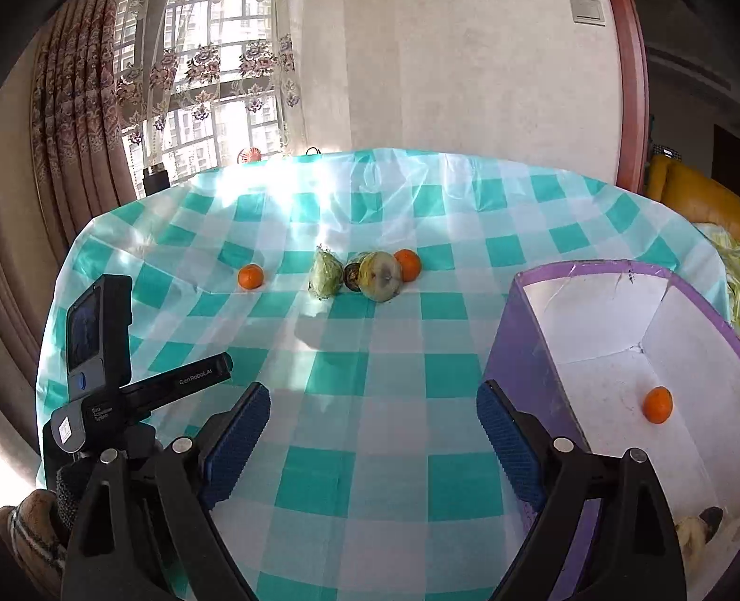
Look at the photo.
Prompt: Need depth of the spot at pixel (424, 474) from the camera. Measure in centimetres. Answer in a sentence.
Response: Looking through the camera, the spot at pixel (424, 474) is about 18.7 centimeters away.

Prompt: Need depth of the spot at pixel (391, 324) from the camera. Measure in centimetres. Answer in a sentence.
Response: Looking through the camera, the spot at pixel (391, 324) is about 33.5 centimeters away.

Prompt: Need depth of the spot at pixel (508, 125) from the camera. Measure in centimetres. Answer in a sentence.
Response: Looking through the camera, the spot at pixel (508, 125) is about 64.8 centimeters away.

Prompt: Need depth of the spot at pixel (455, 133) from the camera. Measure in centimetres. Answer in a sentence.
Response: Looking through the camera, the spot at pixel (455, 133) is about 80.3 centimeters away.

Prompt: Need depth of the spot at pixel (191, 353) from the camera. Measure in centimetres. Answer in a sentence.
Response: Looking through the camera, the spot at pixel (191, 353) is about 31.0 centimeters away.

Prompt: Need depth of the spot at pixel (407, 219) from the camera. Measure in centimetres. Answer in a sentence.
Response: Looking through the camera, the spot at pixel (407, 219) is about 47.7 centimeters away.

Prompt: I'd like the distance from the camera to the spot at pixel (151, 266). Measure in centimetres. Answer in a sentence.
Response: The spot at pixel (151, 266) has a depth from the camera of 34.1 centimeters.

Prompt: How far is the spot at pixel (151, 266) to the spot at pixel (424, 474) (centimetres)? Answer in a sentence.
Response: The spot at pixel (151, 266) and the spot at pixel (424, 474) sit about 43.8 centimeters from each other.

